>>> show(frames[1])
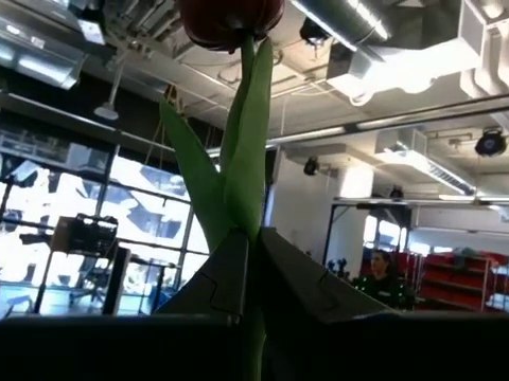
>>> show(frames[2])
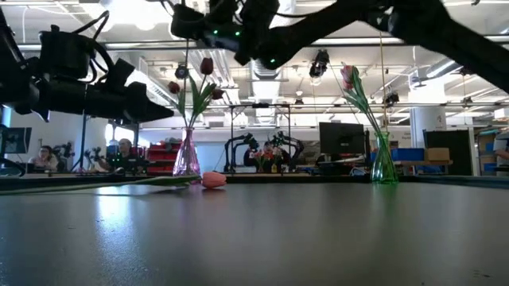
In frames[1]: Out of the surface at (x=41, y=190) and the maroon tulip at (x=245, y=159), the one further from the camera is the surface at (x=41, y=190).
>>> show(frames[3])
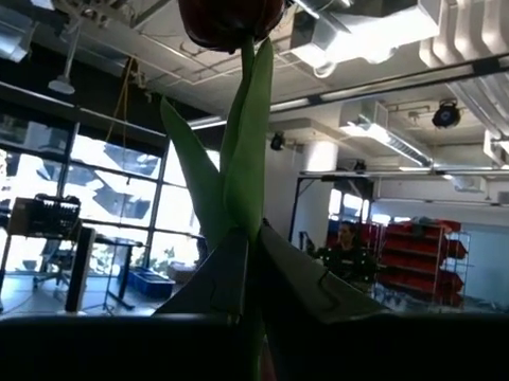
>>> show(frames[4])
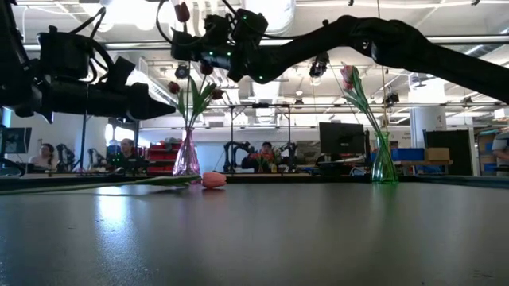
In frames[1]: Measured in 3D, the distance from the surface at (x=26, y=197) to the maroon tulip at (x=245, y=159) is 4.80 metres.
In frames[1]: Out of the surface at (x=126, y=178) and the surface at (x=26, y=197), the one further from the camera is the surface at (x=126, y=178).
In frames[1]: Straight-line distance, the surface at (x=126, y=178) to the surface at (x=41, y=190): 1.09 metres.
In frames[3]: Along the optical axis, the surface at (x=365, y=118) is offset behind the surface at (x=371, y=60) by 1.54 metres.
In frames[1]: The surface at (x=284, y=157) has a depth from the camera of 5.59 metres.
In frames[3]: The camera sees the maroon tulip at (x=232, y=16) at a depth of 0.13 metres.
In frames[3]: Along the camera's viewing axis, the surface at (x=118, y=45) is 3.80 metres out.
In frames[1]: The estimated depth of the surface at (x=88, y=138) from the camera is 4.56 metres.
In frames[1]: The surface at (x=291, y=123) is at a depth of 4.42 metres.
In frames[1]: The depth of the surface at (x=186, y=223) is 5.14 metres.
